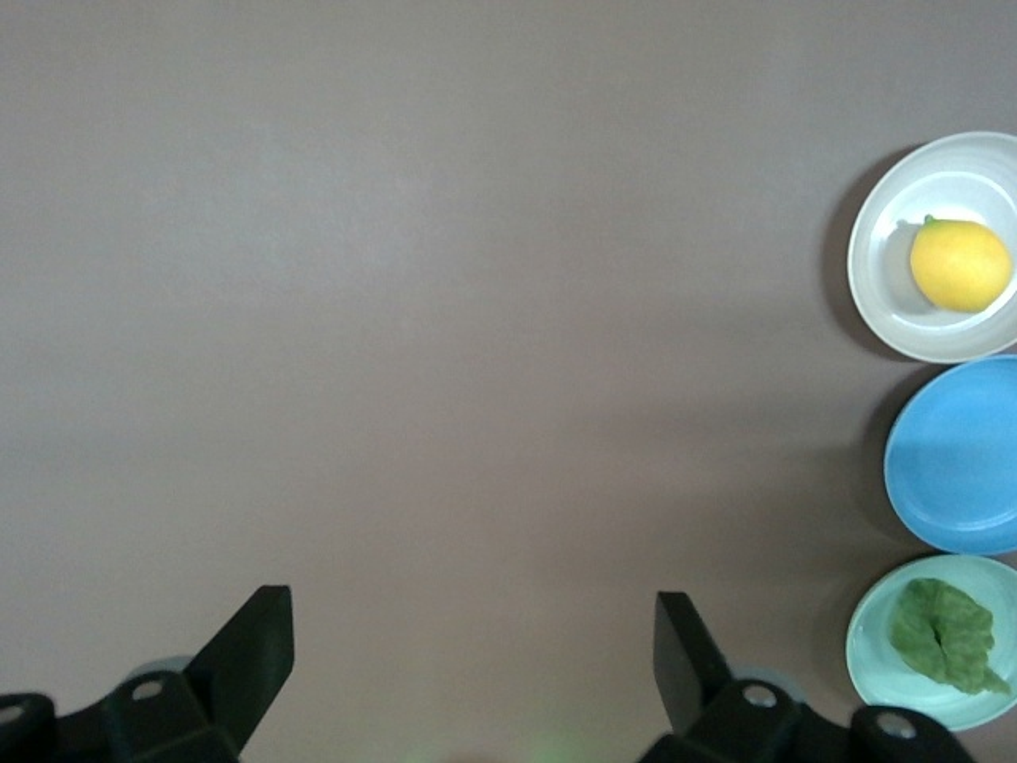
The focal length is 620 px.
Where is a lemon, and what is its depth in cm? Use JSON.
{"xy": [962, 266], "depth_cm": 50.0}
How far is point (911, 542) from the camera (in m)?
0.62
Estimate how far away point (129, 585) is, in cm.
65.1
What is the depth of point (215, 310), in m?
0.59
